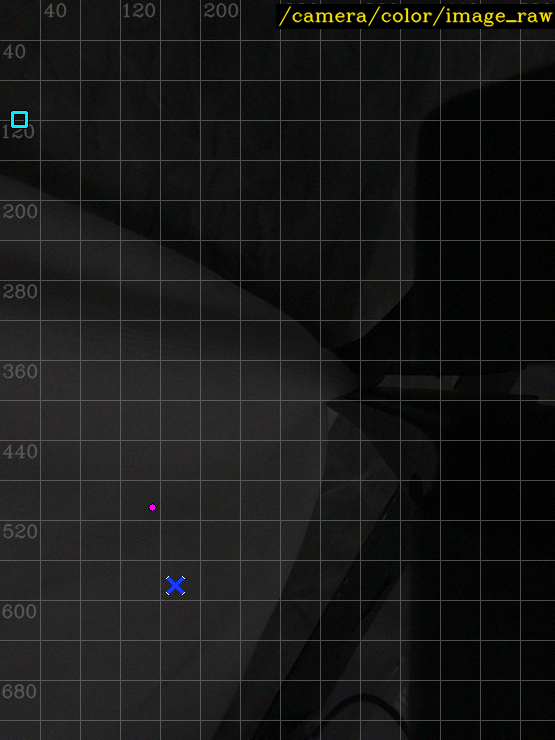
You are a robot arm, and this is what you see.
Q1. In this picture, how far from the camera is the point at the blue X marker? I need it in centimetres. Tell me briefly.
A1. I'd say 11.7 cm.

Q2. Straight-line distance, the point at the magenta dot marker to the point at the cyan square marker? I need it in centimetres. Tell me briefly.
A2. Around 8.0 cm.

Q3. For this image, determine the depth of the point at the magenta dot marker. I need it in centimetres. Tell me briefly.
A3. The point at the magenta dot marker sits about 10.5 cm away.

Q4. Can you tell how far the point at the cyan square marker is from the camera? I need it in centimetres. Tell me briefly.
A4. The camera is 6.3 cm from the point at the cyan square marker.

